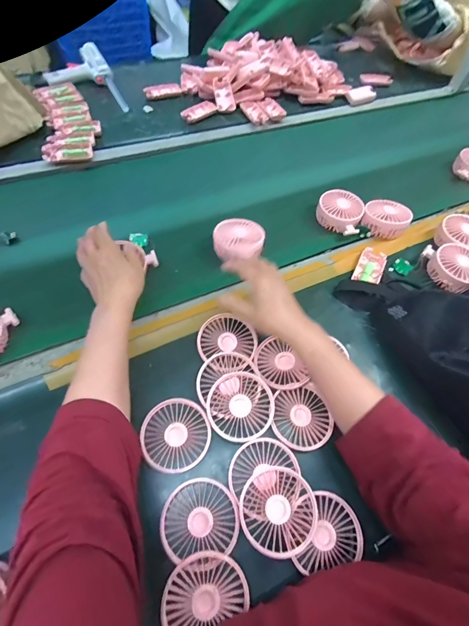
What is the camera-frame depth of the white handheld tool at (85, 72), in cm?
83.1
